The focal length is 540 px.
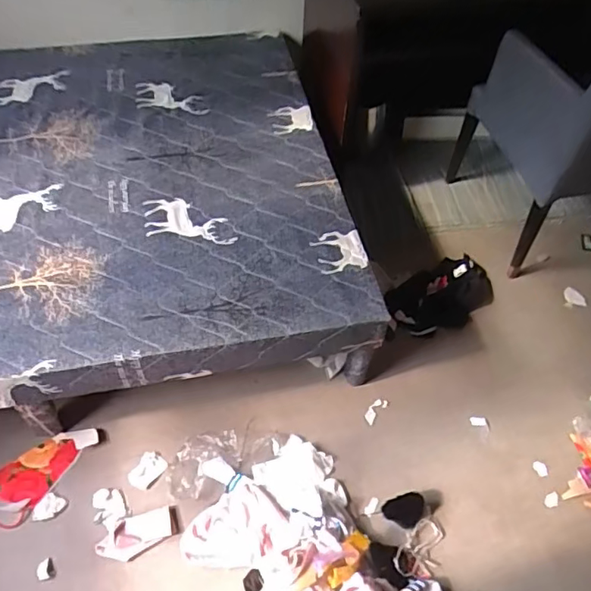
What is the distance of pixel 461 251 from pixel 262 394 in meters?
1.026

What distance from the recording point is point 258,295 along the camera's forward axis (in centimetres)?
148.3

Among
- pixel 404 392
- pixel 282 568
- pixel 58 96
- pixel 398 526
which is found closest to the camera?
pixel 282 568

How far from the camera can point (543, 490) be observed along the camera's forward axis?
153.4 cm

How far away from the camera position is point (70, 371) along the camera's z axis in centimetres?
131.1

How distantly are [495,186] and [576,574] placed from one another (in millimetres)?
1680

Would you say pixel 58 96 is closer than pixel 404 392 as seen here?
No

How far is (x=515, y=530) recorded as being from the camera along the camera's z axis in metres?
1.450

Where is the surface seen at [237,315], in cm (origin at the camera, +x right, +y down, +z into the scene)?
(-15.3, 5.4, 143.6)

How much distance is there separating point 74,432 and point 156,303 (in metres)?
0.480

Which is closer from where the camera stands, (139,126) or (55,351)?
(55,351)

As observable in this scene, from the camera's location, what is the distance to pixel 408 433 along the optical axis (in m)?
1.649

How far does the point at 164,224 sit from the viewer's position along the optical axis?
5.369 ft

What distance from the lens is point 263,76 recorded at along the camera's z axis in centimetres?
199.9

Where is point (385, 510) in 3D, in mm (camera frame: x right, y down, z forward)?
(244, 585, 1452)

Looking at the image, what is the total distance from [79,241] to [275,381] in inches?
28.78

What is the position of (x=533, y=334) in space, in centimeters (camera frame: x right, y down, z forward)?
(83.9, 13.9, 191.1)

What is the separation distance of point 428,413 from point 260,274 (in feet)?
2.279

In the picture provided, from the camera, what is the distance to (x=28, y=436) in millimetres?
1562

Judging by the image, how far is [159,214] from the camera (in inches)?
65.57

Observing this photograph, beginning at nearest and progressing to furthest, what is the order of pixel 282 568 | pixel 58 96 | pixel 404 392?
pixel 282 568, pixel 404 392, pixel 58 96

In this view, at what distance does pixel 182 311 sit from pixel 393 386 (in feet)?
2.393
